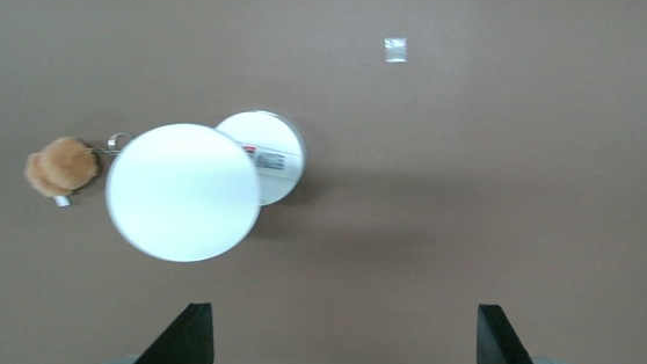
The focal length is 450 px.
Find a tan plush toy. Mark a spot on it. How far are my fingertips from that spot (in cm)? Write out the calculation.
Where the fingertips would meet: pixel (346, 315), depth ~ 16.4 cm
Tan plush toy: pixel (65, 166), depth ~ 54.2 cm
Ahead = object depth - fingertip depth = 54.2 - 16.4 = 37.8 cm
Right of the fingertips ~ -36.6 cm
Down from the fingertips ~ -3.7 cm
Distance = sqrt(ahead**2 + right**2 + down**2) = sqrt(37.8**2 + (-36.6)**2 + (-3.7)**2) = 52.7 cm
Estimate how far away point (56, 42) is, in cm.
55.9
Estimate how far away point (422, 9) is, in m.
0.566
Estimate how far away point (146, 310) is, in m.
0.605
